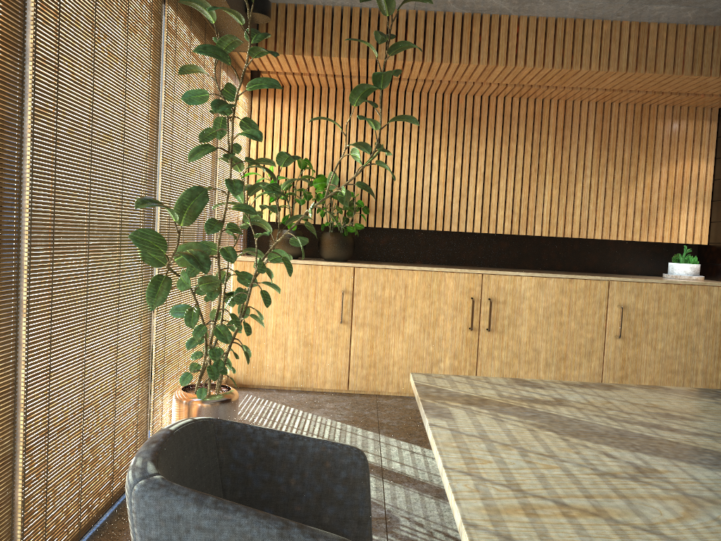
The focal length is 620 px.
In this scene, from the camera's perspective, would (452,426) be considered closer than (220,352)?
Yes

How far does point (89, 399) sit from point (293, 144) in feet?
13.5

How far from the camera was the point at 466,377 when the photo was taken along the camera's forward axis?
276 centimetres

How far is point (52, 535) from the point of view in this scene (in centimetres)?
266

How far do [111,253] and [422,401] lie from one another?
1781mm

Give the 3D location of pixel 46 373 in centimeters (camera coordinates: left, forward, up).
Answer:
(127, 254, -42)

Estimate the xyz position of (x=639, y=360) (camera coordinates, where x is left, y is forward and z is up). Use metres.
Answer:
(-2.70, 6.04, -0.87)

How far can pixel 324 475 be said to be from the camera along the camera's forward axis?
203 cm

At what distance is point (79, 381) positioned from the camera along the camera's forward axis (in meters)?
2.84

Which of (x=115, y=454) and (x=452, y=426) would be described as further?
(x=115, y=454)

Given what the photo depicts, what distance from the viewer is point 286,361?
19.9 ft

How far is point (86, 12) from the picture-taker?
2.72 meters

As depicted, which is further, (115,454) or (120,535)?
(115,454)

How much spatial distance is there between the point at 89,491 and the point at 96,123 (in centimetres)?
175

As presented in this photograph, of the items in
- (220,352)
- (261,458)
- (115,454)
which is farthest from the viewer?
(220,352)

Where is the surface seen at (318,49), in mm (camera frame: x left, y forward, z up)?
(361, 5385, 1904)

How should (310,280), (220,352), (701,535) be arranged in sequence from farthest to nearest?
(310,280), (220,352), (701,535)

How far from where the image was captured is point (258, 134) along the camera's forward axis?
3.49 metres

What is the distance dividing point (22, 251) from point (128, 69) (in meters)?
1.30

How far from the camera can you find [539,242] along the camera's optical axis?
6.79 metres

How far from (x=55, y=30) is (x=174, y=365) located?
7.99 ft

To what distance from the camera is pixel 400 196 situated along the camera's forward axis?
6574 mm

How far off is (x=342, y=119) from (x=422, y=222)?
4.63 feet
